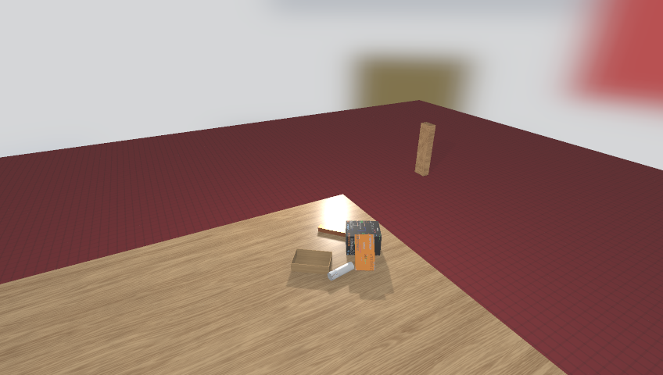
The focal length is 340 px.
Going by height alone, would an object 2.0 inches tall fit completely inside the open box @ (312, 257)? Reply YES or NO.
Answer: NO.
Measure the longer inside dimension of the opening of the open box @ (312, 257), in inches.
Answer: 3.7
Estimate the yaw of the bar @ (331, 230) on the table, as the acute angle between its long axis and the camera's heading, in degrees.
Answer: 71
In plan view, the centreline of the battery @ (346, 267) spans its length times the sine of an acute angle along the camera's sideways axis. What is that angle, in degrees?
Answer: 52
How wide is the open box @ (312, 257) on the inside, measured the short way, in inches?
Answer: 2.3
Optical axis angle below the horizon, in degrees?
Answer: 27
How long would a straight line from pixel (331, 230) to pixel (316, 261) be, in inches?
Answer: 5.2
